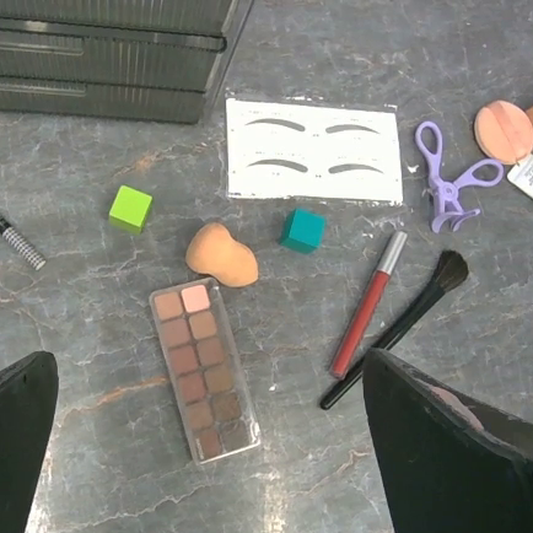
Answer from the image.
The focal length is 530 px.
Q1. If you flipped this picture across its horizontal axis, on which side of the lilac scissors would the long brown eyeshadow palette be: right or left?
A1. left

Q2. From the camera's viewpoint, should the long brown eyeshadow palette be moved left or right to close the sideways gap to the lilac scissors?
A2. right

